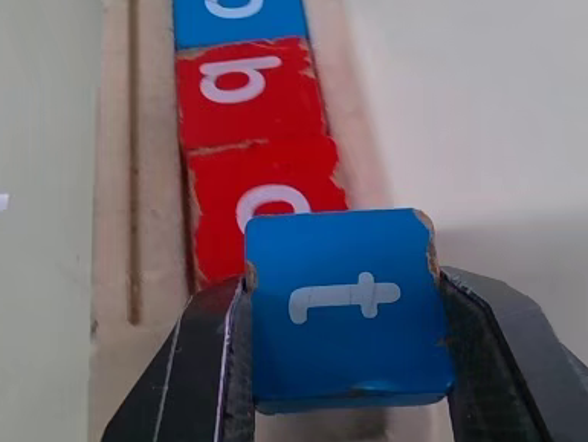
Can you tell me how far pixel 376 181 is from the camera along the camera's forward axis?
130mm

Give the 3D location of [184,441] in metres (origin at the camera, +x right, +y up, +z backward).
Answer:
(-0.011, -0.022, -0.060)

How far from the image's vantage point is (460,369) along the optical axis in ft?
0.27

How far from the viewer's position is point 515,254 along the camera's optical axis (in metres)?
0.12

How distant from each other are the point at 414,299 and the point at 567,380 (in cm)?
2.8

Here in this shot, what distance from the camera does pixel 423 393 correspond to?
8.3 centimetres

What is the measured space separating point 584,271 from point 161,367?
9.1 cm

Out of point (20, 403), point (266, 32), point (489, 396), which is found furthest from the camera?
point (266, 32)

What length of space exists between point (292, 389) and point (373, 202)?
0.05 m

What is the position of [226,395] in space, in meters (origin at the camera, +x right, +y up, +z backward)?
(-0.008, -0.020, -0.066)

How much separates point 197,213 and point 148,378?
51mm

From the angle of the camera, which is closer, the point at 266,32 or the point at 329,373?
the point at 329,373

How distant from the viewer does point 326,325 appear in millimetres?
88

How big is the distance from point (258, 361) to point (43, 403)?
0.157ft

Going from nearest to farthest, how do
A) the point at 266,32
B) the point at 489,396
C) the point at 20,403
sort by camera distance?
the point at 489,396 < the point at 20,403 < the point at 266,32

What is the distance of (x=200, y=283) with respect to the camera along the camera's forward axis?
4.36 inches

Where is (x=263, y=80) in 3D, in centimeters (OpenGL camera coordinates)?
(-0.7, 3.1, -13.5)

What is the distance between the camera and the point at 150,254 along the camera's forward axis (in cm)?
11.9

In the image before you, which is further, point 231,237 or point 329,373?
point 231,237

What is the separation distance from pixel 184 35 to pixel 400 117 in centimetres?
5.5

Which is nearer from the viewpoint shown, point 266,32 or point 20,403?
point 20,403

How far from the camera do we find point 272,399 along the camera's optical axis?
0.08 metres

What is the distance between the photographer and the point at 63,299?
0.388 ft
